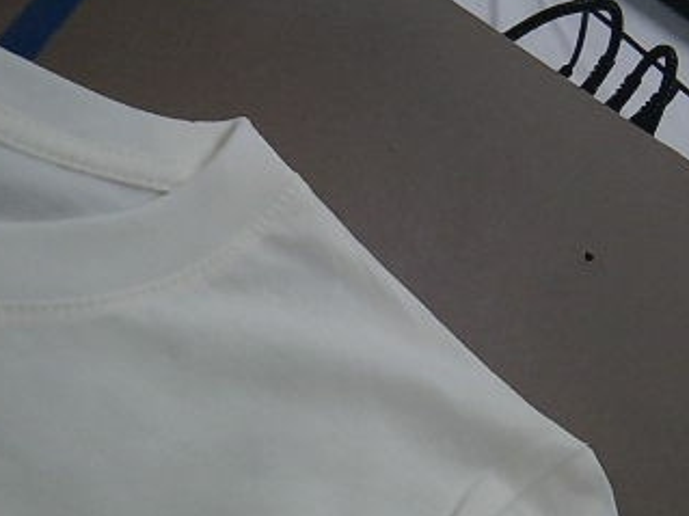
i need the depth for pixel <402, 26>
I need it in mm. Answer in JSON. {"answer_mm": 354}
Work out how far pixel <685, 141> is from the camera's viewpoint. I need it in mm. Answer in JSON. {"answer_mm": 588}
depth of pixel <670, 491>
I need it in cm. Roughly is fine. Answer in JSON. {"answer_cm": 31}
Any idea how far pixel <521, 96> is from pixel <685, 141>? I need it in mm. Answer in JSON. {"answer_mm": 260}
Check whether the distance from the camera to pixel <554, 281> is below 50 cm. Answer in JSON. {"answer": true}
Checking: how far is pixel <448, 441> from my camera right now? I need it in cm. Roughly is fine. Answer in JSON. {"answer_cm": 27}
